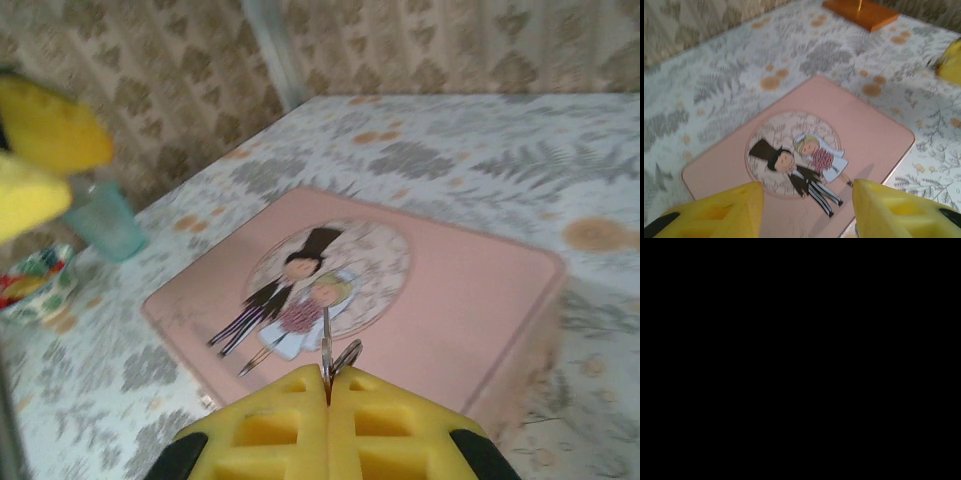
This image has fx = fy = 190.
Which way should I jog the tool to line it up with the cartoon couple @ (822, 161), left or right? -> right
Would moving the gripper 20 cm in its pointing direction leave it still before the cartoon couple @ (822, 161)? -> no
